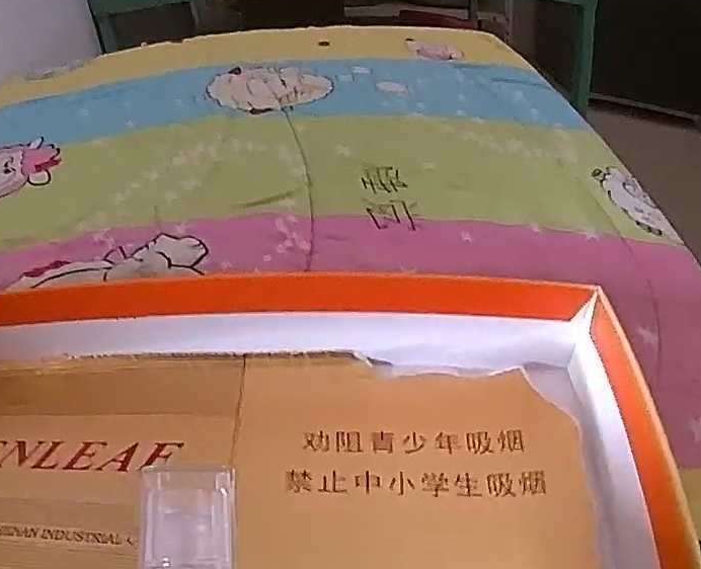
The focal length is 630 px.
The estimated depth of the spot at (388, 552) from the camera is 0.143 m.
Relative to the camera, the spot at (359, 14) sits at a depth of 1.635 m.
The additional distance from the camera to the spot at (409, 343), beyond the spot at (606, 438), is 0.027 m.
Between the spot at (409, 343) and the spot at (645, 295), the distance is 0.120 m.
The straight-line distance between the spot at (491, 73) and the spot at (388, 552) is 0.411 m.
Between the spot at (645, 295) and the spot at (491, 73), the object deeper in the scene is the spot at (491, 73).
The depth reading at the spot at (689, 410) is 0.194 m.
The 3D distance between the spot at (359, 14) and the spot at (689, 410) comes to 1.646 m.
